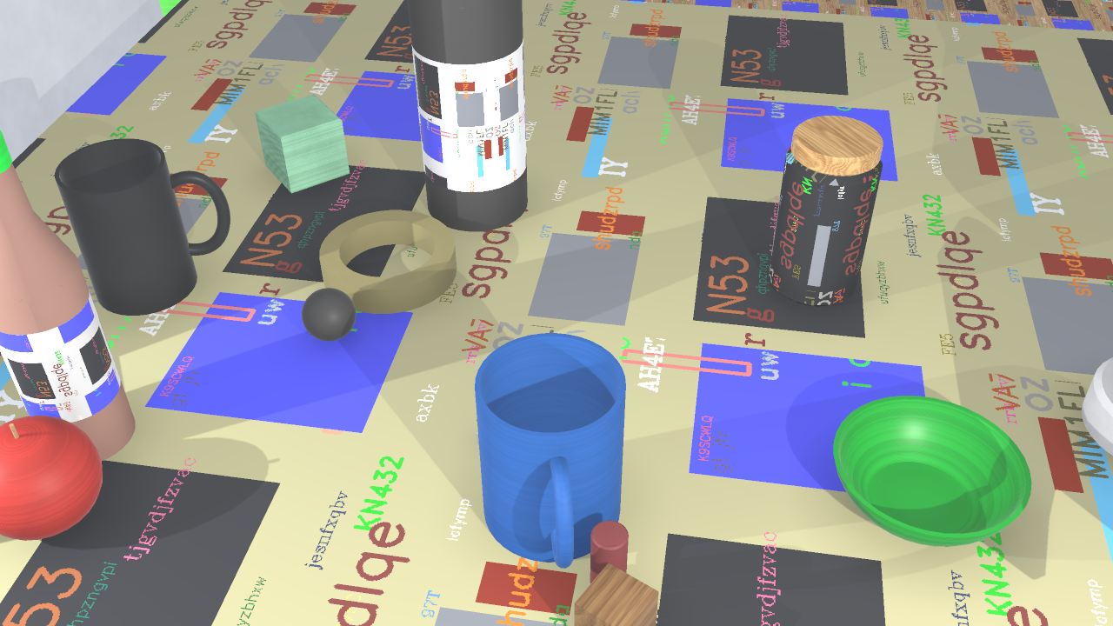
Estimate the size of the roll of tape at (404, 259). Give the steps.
Real span ≈ 10.5 cm
Opposite edges: (321, 270), (455, 253)
Apparent span = √((455 − 321)² + (270 − 253)²) = 135 px
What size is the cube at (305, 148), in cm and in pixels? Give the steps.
Real span ≈ 7.9 cm
Opposite edges: (291, 100), (316, 185)
Apparent span = √((316 − 291)² + (185 − 100)²) = 89 px
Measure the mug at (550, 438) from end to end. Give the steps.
Real span ≈ 13.8 cm
Opposite edges: (550, 333), (550, 562)
Apparent span = 562 − 333 = 229 px
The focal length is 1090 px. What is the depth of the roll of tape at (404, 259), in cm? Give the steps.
Distance from the camera = focal length × real span / apparent span = 1090 × 10.5 / 135 = 84.8 cm
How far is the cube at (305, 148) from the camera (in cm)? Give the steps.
Distance from the camera = focal length × real span / apparent span = 1090 × 7.9 / 89 = 96.8 cm
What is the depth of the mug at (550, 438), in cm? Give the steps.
Distance from the camera = focal length × real span / apparent span = 1090 × 13.8 / 229 = 65.7 cm
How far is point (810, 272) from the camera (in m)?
0.824
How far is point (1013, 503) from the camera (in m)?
0.661
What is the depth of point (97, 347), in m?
0.692
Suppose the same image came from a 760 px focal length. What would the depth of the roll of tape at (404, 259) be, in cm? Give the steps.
Distance from the camera = focal length × real span / apparent span = 760 × 10.5 / 135 = 59.1 cm
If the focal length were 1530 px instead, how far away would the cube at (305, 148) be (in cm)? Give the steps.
Distance from the camera = focal length × real span / apparent span = 1530 × 7.9 / 89 = 135.8 cm
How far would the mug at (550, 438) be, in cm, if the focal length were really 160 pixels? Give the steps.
Distance from the camera = focal length × real span / apparent span = 160 × 13.8 / 229 = 9.6 cm
